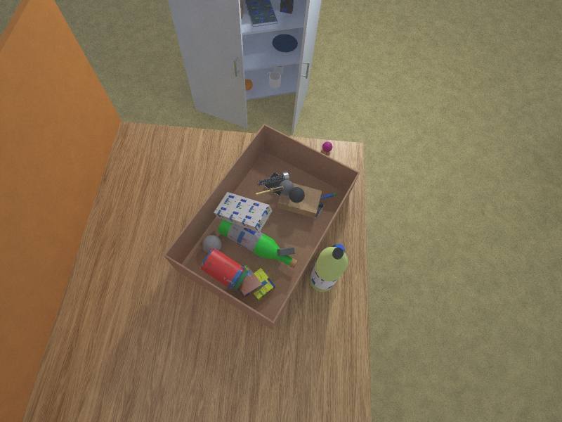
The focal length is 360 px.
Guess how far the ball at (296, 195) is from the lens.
roughly 124 centimetres
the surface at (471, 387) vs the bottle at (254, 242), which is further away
the surface at (471, 387)
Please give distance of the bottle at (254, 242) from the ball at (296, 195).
roughly 22 centimetres
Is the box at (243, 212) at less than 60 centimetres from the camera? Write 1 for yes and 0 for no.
0
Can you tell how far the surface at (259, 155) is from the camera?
roughly 146 centimetres
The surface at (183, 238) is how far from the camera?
roughly 117 centimetres
